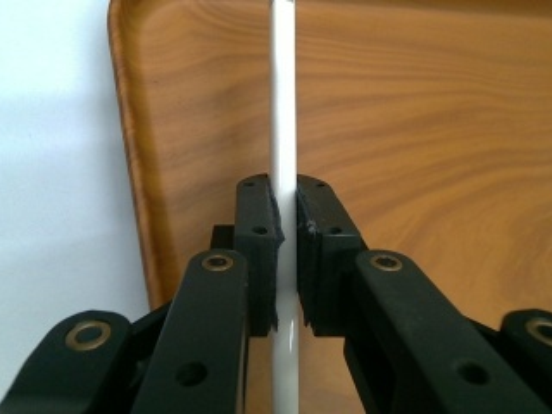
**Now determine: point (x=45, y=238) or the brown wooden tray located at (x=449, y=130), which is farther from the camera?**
the brown wooden tray located at (x=449, y=130)

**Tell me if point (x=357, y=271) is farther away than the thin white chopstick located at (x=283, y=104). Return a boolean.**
false

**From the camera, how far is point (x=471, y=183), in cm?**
15.4 centimeters

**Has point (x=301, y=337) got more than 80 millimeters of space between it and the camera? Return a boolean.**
true

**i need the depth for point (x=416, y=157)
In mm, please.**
147 millimeters

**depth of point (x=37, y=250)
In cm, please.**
9.4 centimeters

